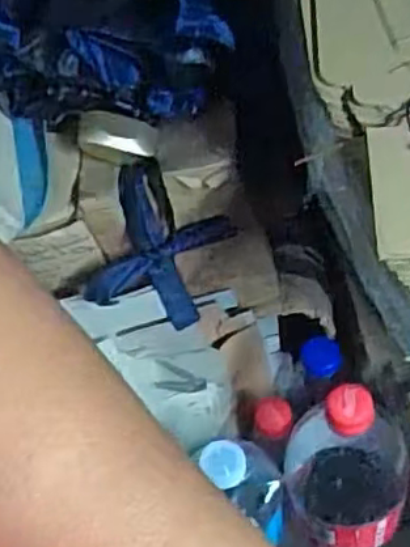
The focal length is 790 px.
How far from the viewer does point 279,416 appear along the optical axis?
620 mm

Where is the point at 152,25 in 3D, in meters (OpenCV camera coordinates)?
(-0.032, -0.156, 0.513)

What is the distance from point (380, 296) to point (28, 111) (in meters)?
0.311

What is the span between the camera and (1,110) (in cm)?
57.9

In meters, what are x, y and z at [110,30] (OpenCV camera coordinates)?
(-0.058, -0.153, 0.518)

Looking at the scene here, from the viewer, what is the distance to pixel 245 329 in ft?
2.067

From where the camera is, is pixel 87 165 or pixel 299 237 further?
pixel 299 237

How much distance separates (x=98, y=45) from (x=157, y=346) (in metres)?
0.217

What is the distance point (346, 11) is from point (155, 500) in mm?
315

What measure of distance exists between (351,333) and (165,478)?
15.17 inches

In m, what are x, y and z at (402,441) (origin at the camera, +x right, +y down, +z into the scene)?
(0.149, 0.127, 0.582)

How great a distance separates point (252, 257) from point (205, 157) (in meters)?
0.112

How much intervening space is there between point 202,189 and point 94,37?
0.380 ft

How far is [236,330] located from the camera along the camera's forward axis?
0.627 m

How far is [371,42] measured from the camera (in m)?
0.431

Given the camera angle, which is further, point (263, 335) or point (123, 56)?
point (263, 335)

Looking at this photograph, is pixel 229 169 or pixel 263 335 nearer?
pixel 229 169

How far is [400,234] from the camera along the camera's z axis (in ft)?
1.197

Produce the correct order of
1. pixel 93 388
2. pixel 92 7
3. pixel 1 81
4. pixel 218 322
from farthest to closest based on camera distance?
pixel 218 322 → pixel 1 81 → pixel 92 7 → pixel 93 388

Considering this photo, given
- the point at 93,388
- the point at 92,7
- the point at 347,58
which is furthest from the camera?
the point at 92,7

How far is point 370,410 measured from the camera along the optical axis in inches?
19.12

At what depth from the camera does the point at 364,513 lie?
0.551m

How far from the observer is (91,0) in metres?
0.504
